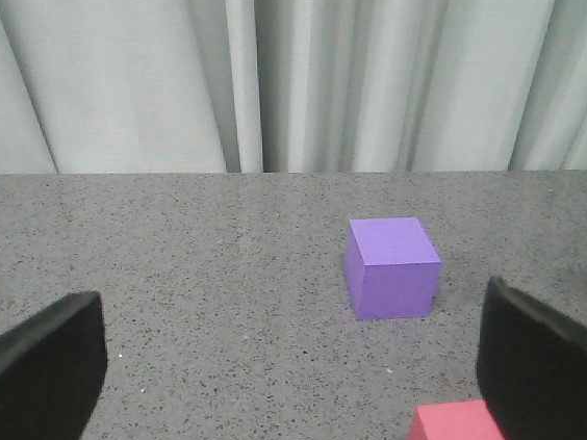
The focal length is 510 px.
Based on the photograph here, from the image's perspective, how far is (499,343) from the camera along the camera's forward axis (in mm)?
91

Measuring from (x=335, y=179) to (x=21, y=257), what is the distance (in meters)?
0.341

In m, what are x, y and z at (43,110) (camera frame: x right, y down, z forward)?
(-0.275, -0.120, 0.560)

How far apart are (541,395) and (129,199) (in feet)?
1.732

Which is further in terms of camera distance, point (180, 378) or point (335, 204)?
point (335, 204)

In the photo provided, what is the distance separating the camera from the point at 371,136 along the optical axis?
24.03 inches

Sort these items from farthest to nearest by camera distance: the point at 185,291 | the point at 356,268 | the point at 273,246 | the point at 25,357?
the point at 273,246
the point at 185,291
the point at 356,268
the point at 25,357

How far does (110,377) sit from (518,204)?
454 mm

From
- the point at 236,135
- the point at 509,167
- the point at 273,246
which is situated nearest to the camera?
the point at 273,246

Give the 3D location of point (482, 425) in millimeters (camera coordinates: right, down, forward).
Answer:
(103, 112, 285)

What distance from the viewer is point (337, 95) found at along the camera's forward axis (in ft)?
2.002

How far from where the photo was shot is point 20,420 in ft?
0.232

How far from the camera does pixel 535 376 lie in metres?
0.082

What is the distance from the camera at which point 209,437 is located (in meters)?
0.338

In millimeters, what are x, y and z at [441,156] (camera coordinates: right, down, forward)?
(187, -80, 644)

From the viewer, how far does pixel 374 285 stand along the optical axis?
40.3 centimetres

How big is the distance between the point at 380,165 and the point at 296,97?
13.6cm

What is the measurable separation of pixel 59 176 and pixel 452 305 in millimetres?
452

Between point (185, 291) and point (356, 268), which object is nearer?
point (356, 268)

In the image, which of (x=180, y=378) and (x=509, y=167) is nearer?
(x=180, y=378)

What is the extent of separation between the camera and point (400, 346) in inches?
15.83

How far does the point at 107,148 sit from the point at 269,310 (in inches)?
11.69

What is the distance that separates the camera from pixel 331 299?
0.443 m
